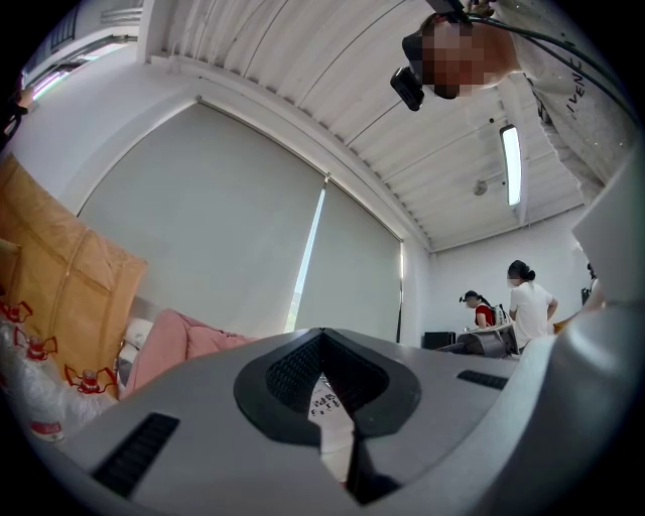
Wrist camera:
Euclidean distance the point at (381, 242) to the point at (444, 317) (meters): 1.89
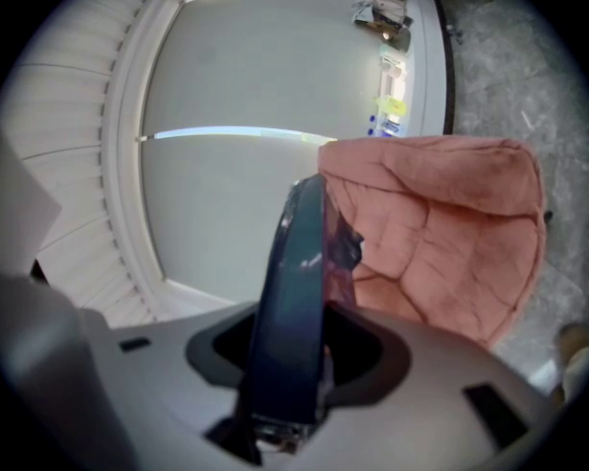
Euclidean distance the point at (209, 198) to the point at (414, 304) (meters): 1.36
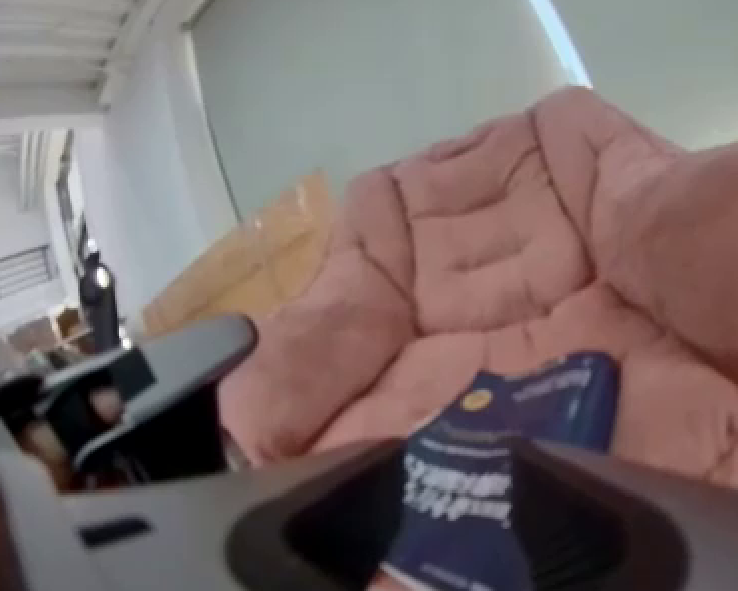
Euclidean distance the point at (427, 212) to the point at (594, 187) (meters): 0.36
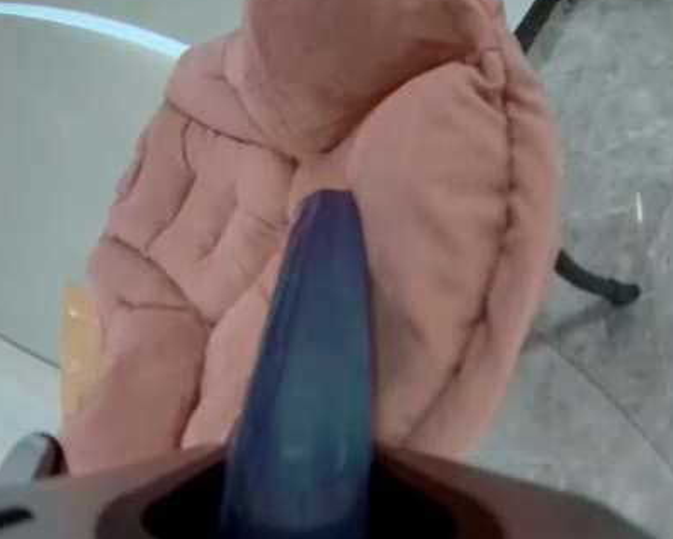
Euclidean distance the point at (315, 169) to the point at (240, 289) (meters): 0.24
